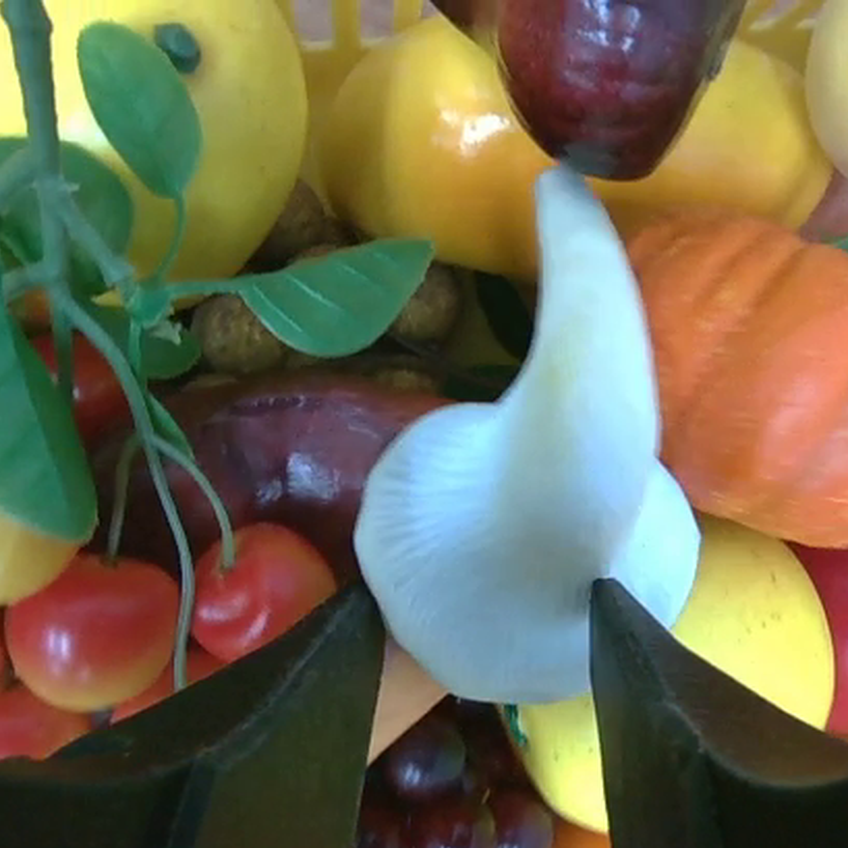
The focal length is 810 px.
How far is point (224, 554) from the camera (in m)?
0.126
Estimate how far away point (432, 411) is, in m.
0.140
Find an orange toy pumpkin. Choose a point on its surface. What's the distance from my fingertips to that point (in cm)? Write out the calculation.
Where the fingertips would meet: pixel (485, 598), depth ≈ 14.9 cm
Orange toy pumpkin: pixel (820, 392), depth ≈ 13.6 cm
Forward = object depth − fingertip depth = 13.6 − 14.9 = -1.3 cm
Right of the fingertips ≈ 5.7 cm
Down from the fingertips ≈ -3.6 cm
Straight-line distance = √(forward² + right² + down²) = √((-1.3)² + 5.7² + (-3.6)²) = 6.9 cm
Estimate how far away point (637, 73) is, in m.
0.119
